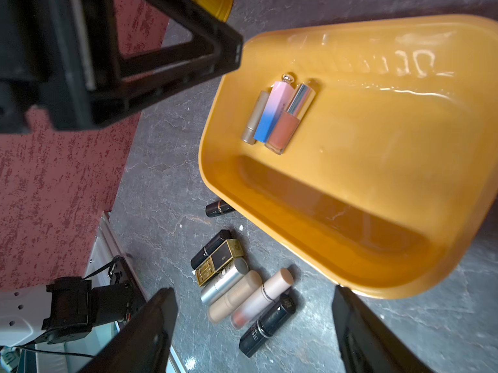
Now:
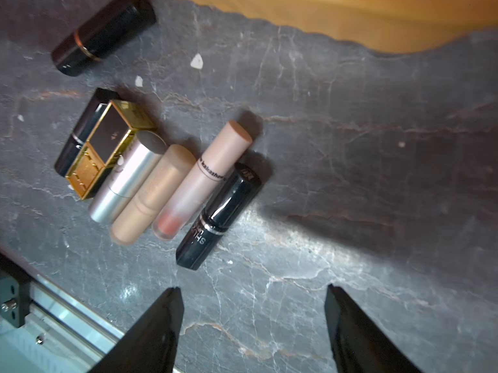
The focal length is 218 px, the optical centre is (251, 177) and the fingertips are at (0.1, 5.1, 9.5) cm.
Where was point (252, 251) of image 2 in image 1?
[287, 358]
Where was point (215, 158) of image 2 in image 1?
[270, 288]
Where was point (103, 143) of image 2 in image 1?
[217, 259]
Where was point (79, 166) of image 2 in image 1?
[203, 267]
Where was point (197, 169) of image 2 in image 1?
[260, 290]
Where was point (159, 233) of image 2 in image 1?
[233, 322]
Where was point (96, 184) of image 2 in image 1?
[208, 280]
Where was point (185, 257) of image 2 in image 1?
[244, 345]
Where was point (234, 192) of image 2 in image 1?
[277, 313]
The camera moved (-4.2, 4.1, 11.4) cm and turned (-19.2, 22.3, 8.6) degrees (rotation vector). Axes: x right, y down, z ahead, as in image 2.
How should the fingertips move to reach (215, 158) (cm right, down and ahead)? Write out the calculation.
Same point in image 1: (270, 288)
Lens distortion: small, but non-square pixels can throw off triangulation
Depth ≈ 12.8 cm
Right of the camera = (x - centre x) × depth / focal length = (215 - 251) × 12.8 / 218 = -2.1 cm
Down from the camera = (y - centre y) × depth / focal length = (158 - 177) × 12.8 / 218 = -1.1 cm
Offset = (right, down, depth) - fingertips = (-2.1, -1.1, 12.8) - (0.1, 5.1, 9.5) = (-2.2, -6.2, 3.3) cm
Would closing now pinch that exact spot? no
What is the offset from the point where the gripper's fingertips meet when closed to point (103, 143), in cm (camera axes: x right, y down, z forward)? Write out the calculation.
Same point in image 1: (217, 259)
Lens distortion: small, but non-square pixels can throw off triangulation
Depth ≈ 14.7 cm
Right of the camera ≈ -10.0 cm
Down from the camera ≈ -2.1 cm
Offset = (right, down, depth) - fingertips = (-10.0, -2.1, 14.7) - (0.1, 5.1, 9.5) = (-10.1, -7.2, 5.2) cm
Would closing now pinch that exact spot? no
